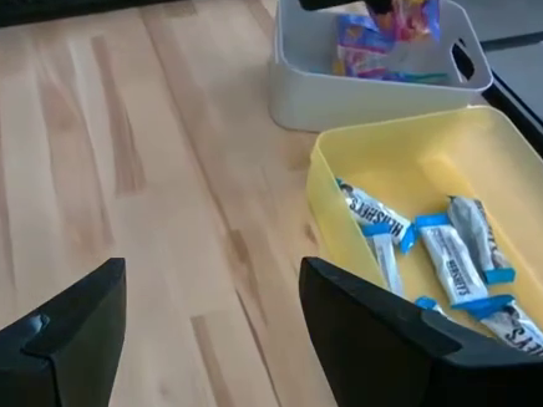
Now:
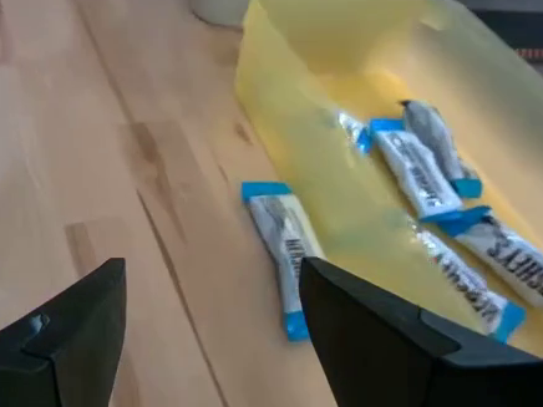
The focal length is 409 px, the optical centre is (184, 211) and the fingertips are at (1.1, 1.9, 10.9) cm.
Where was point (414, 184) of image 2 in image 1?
[448, 275]
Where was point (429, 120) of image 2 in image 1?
[470, 214]
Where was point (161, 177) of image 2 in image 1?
[251, 275]
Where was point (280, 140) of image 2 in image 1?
[337, 241]
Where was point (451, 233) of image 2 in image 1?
[477, 318]
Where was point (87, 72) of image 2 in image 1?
[196, 191]
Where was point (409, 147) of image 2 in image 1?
[447, 242]
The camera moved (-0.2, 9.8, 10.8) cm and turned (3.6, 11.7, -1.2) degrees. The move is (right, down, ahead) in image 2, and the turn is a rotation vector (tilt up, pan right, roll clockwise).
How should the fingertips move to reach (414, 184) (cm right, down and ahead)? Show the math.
In image 1: (448, 275)
Lens distortion: small
Corrected for the turn = (448, 275) rotated by (-3.6, -11.7, 1.2) degrees = (343, 298)
Disparity in y = 298 - 184 = 114 px
Pixels from centre = 298 - 211 = 87 px
Depth = (focal length × move down - pixels from centre × move ahead) / disparity = (409 × 9.8 - 87 × 10.8) / 114 = (4008.2 - 939.6) / 114 = 3068.6 / 114 = 26.9 cm
Right of the camera ≈ 15.3 cm
Down from the camera ≈ -1.7 cm
Offset = (right, down, depth) - fingertips = (15.3, -1.7, 26.9) - (1.1, 1.9, 10.9) = (14.2, -3.6, 16.0) cm
Would the fingertips close on that exact spot? no
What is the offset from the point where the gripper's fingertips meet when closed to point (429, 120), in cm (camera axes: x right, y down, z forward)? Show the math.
In image 1: (470, 214)
Lens distortion: small
Corrected for the turn = (470, 214) rotated by (-3.6, -11.7, 1.2) degrees = (360, 243)
Disparity in y = 243 - 120 = 123 px
Pixels from centre = 243 - 211 = 32 px
Depth = (focal length × move down - pixels from centre × move ahead) / disparity = (409 × 9.8 - 32 × 10.8) / 123 = (4008.2 - 345.6) / 123 = 3662.6 / 123 = 29.8 cm
Right of the camera ≈ 18.1 cm
Down from the camera ≈ -6.7 cm
Offset = (right, down, depth) - fingertips = (18.1, -6.7, 29.8) - (1.1, 1.9, 10.9) = (17.0, -8.6, 18.9) cm
Would the fingertips close on that exact spot? no
